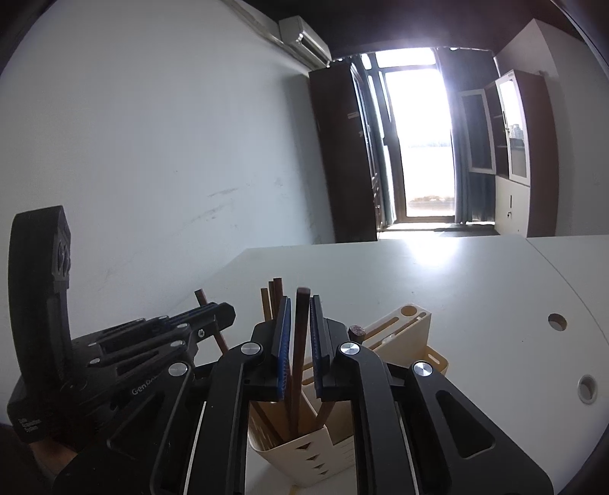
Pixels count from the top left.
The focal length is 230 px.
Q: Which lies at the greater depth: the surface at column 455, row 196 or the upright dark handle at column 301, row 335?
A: the surface at column 455, row 196
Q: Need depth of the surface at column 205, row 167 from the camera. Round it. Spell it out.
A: eighty-seven centimetres
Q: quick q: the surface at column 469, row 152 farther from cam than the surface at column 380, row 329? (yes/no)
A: yes
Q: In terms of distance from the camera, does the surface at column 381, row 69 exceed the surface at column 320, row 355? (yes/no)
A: yes
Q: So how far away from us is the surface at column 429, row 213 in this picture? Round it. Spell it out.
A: two hundred eighty-three centimetres
